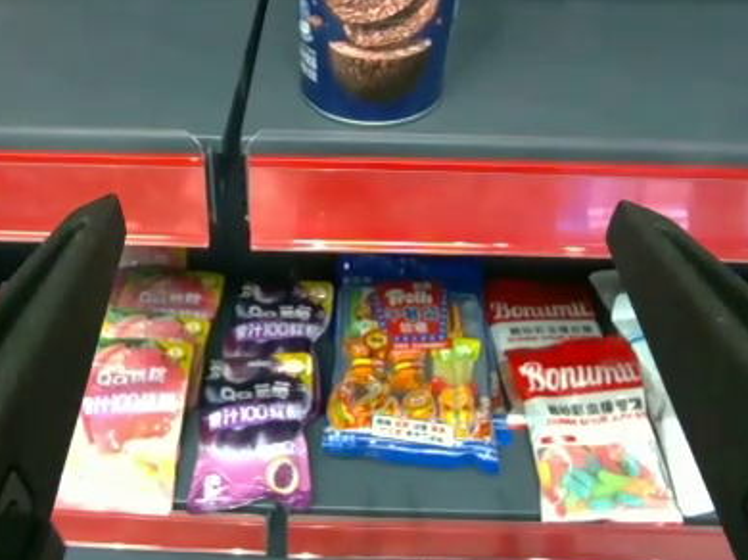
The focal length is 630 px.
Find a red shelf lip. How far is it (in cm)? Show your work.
Location: (330, 202)
Opposite edges: (591, 256), (593, 164)
Size in the image = √((593 − 591)² + (256 − 164)²) = 92 px
Physical size ≈ 3.9 cm
Distance from the camera = focal length × physical size / size in the image = 630 × 3.9 / 92 = 26.7 cm
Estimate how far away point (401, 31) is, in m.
0.24
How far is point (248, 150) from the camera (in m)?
0.26
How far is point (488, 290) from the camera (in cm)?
71.4
